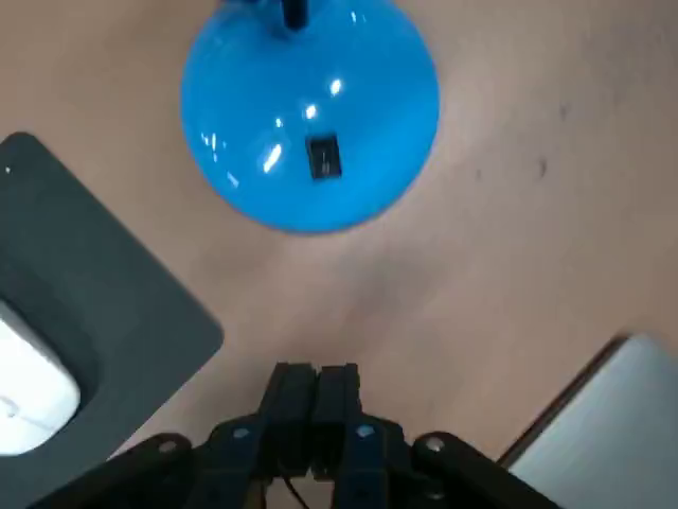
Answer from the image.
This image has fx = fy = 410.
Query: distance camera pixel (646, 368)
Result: Roughly 22.9 cm from the viewpoint.
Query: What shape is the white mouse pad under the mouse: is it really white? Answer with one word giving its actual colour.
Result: Grey
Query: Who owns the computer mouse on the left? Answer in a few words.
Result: Can't tell from the photo
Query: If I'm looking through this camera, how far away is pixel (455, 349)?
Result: Estimated at 22.9 cm.
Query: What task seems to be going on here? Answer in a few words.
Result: Possibly reaching toward the round object
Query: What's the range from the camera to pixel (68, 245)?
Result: It's roughly 22.3 cm from the lens.
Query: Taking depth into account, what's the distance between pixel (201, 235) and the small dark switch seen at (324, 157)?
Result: My estimate is 8.0 cm.
